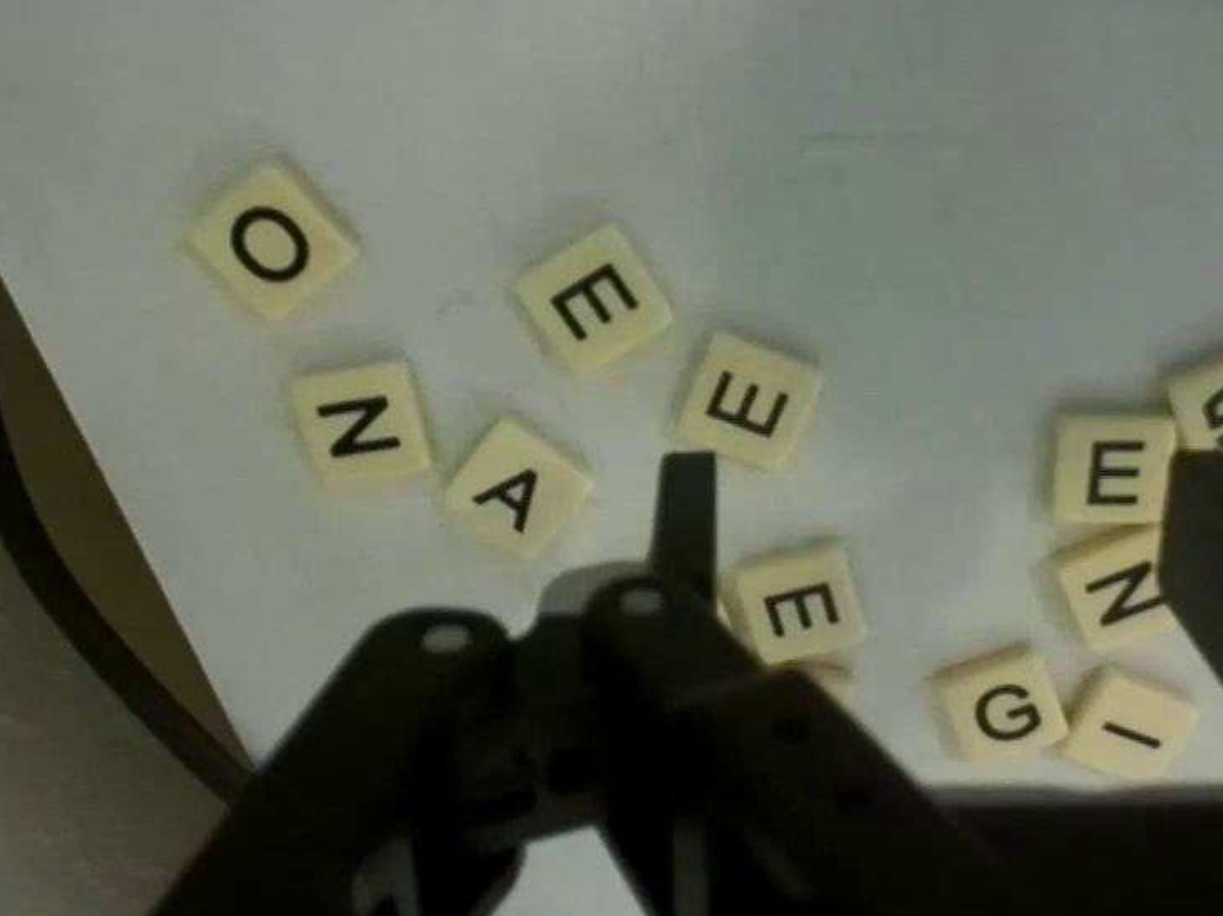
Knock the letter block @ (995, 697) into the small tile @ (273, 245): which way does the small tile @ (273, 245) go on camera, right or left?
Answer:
left
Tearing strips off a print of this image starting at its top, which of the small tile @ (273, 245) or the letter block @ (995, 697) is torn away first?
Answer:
the small tile
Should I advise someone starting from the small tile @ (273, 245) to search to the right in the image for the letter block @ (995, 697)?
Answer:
yes
